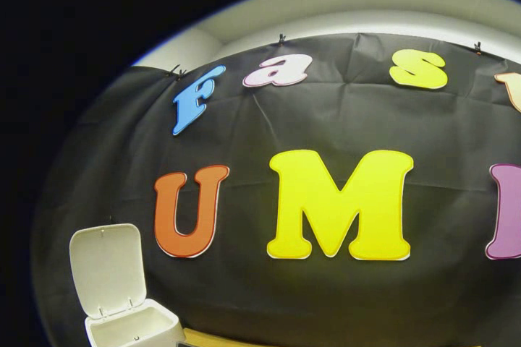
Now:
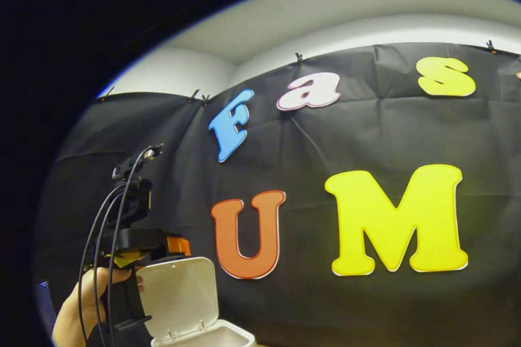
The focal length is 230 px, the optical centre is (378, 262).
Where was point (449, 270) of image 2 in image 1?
[390, 260]
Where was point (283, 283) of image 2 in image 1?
[215, 263]
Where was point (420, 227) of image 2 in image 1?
[362, 212]
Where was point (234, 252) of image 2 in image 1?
[171, 228]
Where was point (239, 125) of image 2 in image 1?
[201, 99]
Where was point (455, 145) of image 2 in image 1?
[413, 134]
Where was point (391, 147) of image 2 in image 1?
[346, 129]
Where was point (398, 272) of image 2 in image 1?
[335, 259]
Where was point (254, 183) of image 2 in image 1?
[201, 157]
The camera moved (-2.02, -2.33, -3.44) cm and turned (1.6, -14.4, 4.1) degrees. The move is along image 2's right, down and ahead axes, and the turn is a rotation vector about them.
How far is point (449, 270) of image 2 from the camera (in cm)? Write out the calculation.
Match in image 1: (390, 260)
Lens distortion: small
Without the rotation = (390, 260) rotated by (-1.6, 14.4, -4.1) degrees = (450, 263)
Disparity in y = 263 − 270 = -7 px, too small to triangulate
Estimated depth ≈ 64.6 cm
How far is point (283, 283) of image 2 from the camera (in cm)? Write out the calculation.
Match in image 1: (215, 263)
Lens distortion: too large to triangulate
Estimated depth ≈ 73.0 cm
